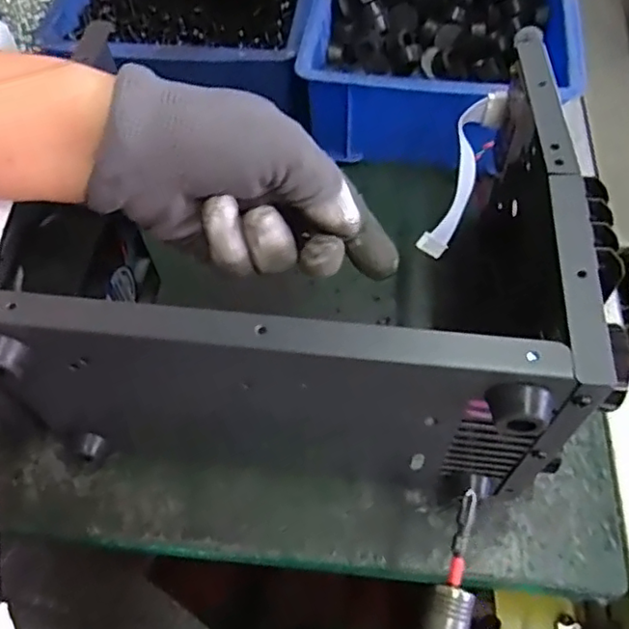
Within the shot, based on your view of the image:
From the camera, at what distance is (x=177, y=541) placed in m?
0.347

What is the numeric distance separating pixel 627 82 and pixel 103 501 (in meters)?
0.546

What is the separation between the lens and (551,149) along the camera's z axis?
29.2cm

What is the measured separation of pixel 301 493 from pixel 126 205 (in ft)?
0.645

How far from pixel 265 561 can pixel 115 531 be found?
0.088 meters

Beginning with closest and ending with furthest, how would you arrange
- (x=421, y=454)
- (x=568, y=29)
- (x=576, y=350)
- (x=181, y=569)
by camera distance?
(x=576, y=350), (x=421, y=454), (x=568, y=29), (x=181, y=569)

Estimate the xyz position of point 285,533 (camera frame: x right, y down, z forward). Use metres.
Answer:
(-0.017, 0.125, 0.347)

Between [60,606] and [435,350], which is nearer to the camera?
[435,350]

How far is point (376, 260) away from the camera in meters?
0.290

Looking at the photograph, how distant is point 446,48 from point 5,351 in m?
0.410

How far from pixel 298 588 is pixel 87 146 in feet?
2.573

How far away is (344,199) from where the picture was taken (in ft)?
0.898

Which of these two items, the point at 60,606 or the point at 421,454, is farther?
the point at 60,606

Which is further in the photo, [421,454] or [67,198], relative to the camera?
[421,454]

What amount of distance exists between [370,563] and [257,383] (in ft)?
0.473

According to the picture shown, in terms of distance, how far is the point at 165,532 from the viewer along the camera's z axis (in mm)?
348

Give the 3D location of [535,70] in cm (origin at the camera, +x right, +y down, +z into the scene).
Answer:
(11.6, -12.8, 32.2)

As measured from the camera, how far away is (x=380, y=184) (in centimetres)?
49.2

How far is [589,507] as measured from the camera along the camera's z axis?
349mm

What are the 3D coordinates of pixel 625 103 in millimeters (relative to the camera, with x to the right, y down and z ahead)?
(272, -184, 535)

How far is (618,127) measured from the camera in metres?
0.520

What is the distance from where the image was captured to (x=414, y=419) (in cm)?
27.9

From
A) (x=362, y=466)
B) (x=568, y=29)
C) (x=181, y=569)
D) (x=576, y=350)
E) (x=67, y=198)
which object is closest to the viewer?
(x=576, y=350)
